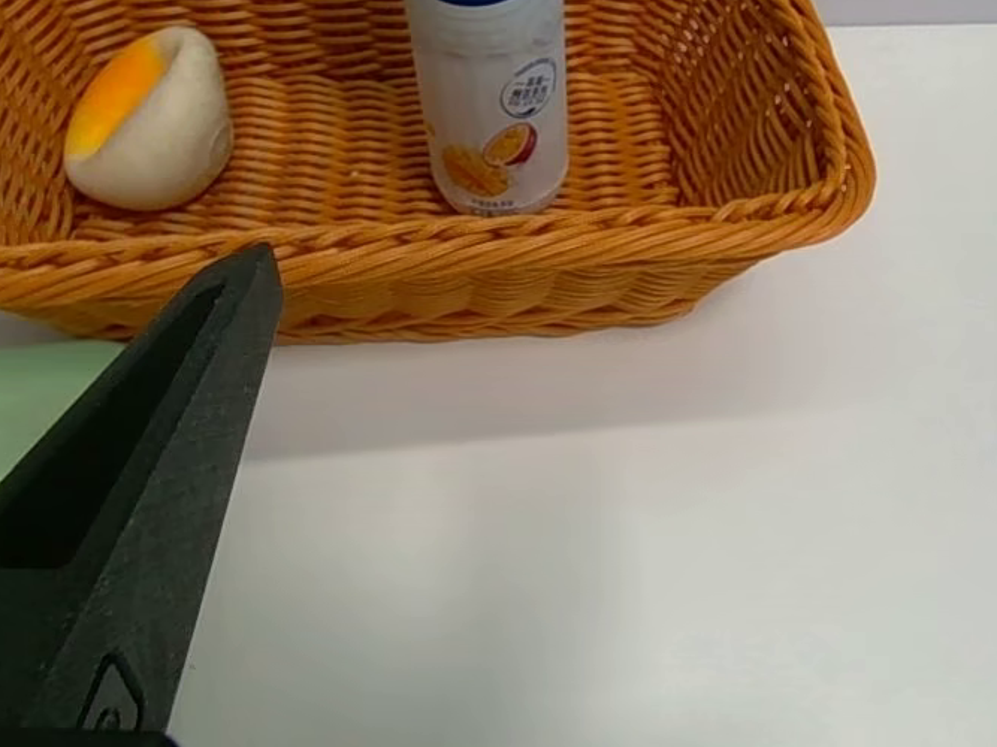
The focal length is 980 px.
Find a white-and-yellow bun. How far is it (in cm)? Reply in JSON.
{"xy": [145, 142], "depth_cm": 33.3}
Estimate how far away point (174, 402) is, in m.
0.09
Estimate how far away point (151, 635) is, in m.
0.09
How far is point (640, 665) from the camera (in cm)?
29.1
